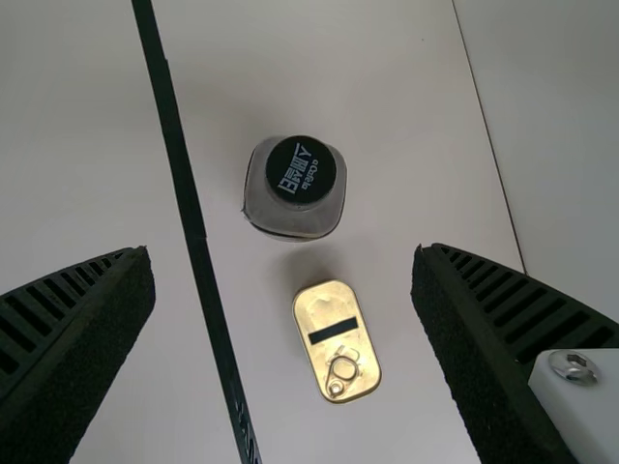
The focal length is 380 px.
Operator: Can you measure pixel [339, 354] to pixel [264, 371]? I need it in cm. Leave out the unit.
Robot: 8.2
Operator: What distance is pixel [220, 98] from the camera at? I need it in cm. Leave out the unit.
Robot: 36.8
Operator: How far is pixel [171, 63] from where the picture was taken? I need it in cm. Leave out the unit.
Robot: 36.6
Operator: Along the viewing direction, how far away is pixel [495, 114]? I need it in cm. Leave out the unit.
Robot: 37.7
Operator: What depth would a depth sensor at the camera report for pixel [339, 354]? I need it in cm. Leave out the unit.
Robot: 31.8
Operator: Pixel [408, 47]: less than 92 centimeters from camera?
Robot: Yes
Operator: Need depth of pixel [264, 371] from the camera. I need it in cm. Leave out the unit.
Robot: 35.5
